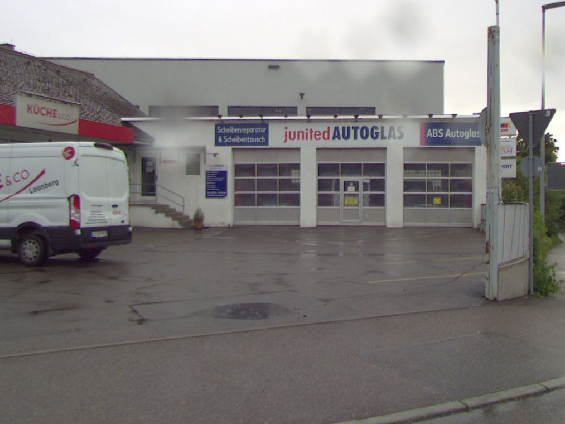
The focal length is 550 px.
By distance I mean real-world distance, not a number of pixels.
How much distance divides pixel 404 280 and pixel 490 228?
1.91 meters

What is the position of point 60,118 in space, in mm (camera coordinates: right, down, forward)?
(-7934, -3229, 20246)

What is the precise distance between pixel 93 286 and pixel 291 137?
1686cm

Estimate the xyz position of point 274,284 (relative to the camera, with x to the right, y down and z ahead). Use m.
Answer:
(-0.13, 1.16, 9.17)

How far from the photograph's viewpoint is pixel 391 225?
961 inches

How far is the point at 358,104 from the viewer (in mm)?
39114

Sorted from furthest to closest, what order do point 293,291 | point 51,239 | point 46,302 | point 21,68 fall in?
1. point 21,68
2. point 51,239
3. point 293,291
4. point 46,302

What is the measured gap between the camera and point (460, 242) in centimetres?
1676

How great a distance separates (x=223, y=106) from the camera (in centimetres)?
3938

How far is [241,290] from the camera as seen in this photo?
857 centimetres

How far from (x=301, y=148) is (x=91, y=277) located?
16056mm

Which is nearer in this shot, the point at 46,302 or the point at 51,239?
the point at 46,302

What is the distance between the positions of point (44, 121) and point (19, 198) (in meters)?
9.17

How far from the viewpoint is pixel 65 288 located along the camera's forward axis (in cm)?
887

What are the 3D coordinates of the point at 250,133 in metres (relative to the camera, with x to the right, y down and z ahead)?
(-1.40, -3.44, 25.17)

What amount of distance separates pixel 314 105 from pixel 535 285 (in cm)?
3082

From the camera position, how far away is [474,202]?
24168 millimetres

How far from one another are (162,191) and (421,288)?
746 inches

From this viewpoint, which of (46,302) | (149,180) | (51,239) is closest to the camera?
(46,302)

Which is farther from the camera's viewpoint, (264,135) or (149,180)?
(149,180)

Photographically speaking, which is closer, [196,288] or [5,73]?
[196,288]

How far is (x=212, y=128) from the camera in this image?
25.4 metres

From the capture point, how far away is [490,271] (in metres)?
8.16
